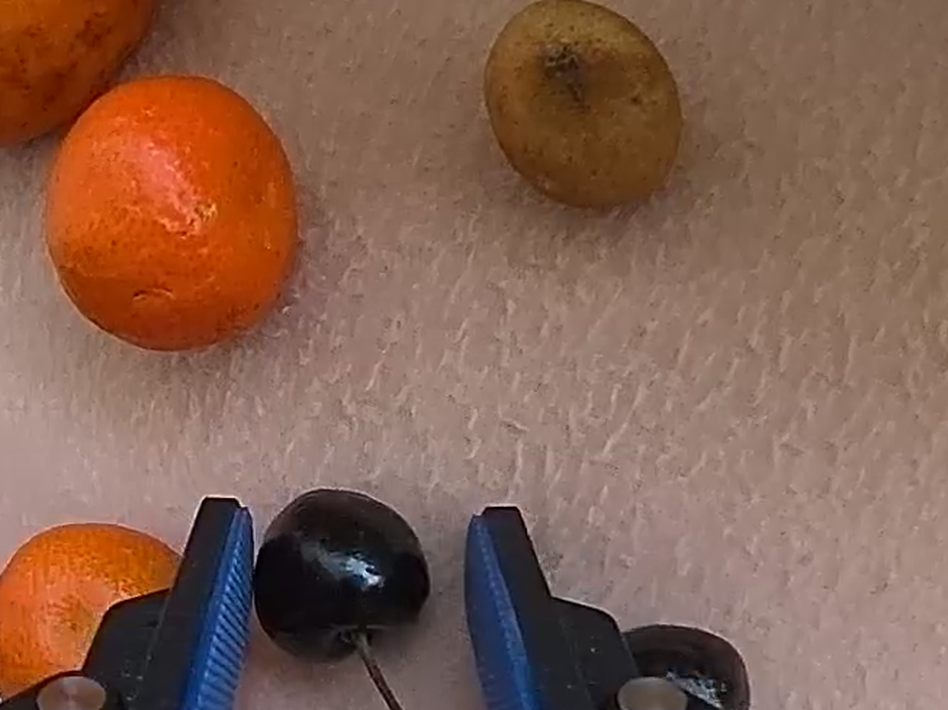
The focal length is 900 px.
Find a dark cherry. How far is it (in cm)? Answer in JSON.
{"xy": [343, 594], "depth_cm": 11.5}
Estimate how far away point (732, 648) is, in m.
0.105
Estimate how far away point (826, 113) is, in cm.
11.8
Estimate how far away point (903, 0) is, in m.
0.115
